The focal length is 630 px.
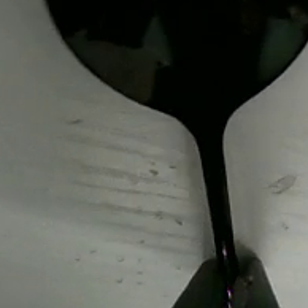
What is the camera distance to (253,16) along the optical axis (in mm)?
99

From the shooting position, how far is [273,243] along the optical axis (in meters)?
0.14

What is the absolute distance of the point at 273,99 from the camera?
0.11 meters

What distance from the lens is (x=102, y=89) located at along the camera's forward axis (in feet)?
0.38

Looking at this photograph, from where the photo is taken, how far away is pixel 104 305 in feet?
0.54

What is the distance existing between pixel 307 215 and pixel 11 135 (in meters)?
0.06

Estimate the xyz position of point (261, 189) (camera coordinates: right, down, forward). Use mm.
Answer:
(22, 7, 129)

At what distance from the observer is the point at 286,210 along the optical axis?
132 mm

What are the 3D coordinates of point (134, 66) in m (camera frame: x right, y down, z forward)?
(-0.003, -0.014, 0.107)

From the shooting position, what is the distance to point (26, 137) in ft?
0.41

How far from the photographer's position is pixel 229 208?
0.434ft

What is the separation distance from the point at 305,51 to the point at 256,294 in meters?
0.04

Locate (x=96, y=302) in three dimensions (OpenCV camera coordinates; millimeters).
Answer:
(-14, 38, 163)

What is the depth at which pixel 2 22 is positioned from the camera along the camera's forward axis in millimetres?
107

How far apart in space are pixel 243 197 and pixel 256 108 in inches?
0.95
